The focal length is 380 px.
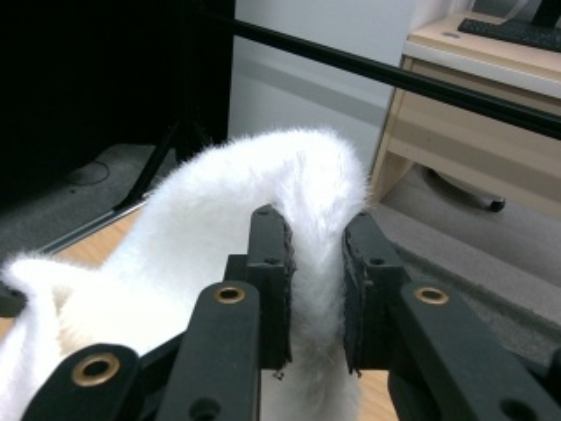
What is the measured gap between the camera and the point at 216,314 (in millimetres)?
67

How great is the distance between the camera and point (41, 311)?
0.197m

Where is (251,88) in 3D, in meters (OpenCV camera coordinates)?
(-0.125, -0.528, 1.649)

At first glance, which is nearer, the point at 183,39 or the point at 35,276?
the point at 35,276

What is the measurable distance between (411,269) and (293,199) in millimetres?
1383

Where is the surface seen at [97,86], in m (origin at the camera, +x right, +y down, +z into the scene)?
(-0.712, -0.481, 1.467)

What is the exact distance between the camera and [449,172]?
52.34 inches

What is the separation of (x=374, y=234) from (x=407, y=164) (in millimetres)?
1851

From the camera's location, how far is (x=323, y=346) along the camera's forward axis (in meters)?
0.098

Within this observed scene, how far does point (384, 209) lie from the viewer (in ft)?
5.483

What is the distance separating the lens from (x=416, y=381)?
69mm

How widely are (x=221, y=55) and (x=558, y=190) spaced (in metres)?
1.163

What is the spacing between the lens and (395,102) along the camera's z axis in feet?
4.349

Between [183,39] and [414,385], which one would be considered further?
[183,39]

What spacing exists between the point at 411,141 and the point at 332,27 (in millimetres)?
477

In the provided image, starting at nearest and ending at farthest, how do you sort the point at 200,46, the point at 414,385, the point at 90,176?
the point at 414,385 < the point at 200,46 < the point at 90,176

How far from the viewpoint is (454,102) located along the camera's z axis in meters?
0.896

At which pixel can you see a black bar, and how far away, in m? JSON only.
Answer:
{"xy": [432, 85], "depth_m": 0.905}
